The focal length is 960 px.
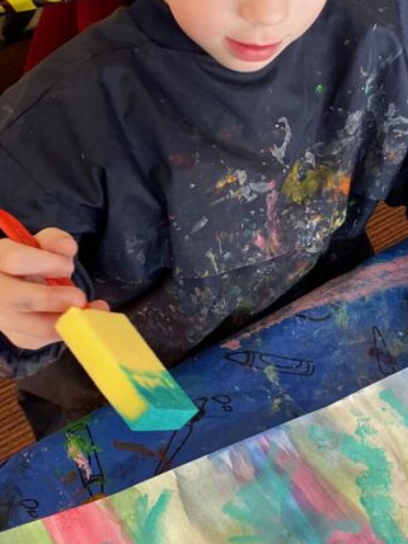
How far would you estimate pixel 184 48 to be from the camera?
2.41 ft

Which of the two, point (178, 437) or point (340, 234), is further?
point (340, 234)

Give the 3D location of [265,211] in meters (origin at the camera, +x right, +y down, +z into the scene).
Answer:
(0.05, -0.05, 0.80)

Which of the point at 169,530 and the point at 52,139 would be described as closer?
the point at 169,530

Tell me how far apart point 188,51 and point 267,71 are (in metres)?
0.07

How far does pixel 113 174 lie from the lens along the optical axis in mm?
744

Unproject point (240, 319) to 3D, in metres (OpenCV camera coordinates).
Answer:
(0.03, 0.04, 0.86)

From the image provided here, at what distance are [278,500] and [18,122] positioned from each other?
0.35 metres

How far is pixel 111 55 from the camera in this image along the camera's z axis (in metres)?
0.74

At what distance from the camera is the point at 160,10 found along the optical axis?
0.74 metres

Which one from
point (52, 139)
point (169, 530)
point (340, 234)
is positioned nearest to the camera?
point (169, 530)

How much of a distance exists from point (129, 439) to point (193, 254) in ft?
0.65

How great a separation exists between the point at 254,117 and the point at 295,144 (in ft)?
0.16

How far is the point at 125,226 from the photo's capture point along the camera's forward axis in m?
0.77

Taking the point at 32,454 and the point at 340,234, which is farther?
the point at 340,234

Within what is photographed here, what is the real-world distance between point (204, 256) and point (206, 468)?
0.23m

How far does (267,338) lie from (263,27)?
223mm

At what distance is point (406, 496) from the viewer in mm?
591

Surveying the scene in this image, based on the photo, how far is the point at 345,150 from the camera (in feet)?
2.69

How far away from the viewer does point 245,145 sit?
0.76 m

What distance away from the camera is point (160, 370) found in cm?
52

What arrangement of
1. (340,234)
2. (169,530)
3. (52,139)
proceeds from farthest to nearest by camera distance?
(340,234)
(52,139)
(169,530)

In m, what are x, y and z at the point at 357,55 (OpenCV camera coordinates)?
(0.13, -0.18, 0.79)
